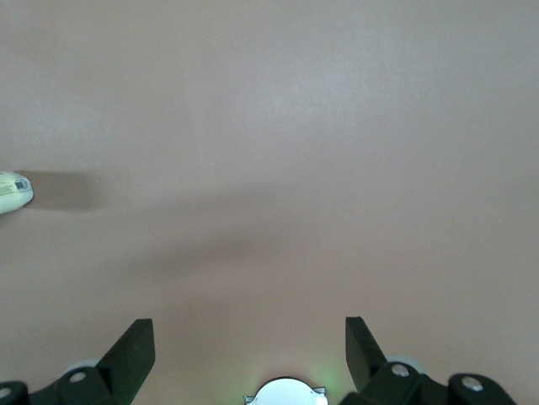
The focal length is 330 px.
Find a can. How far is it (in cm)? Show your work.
Pixel: (13, 192)
Opposite edges: (17, 173), (17, 209)
Apparent size = 209 − 173 = 36 px
True size ≈ 6.8 cm
Depth = focal length × true size ÷ apparent size = 330 × 6.8 ÷ 36 = 62.3 cm
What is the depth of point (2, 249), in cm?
66.6
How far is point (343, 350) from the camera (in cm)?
72.0
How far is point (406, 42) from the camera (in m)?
0.589
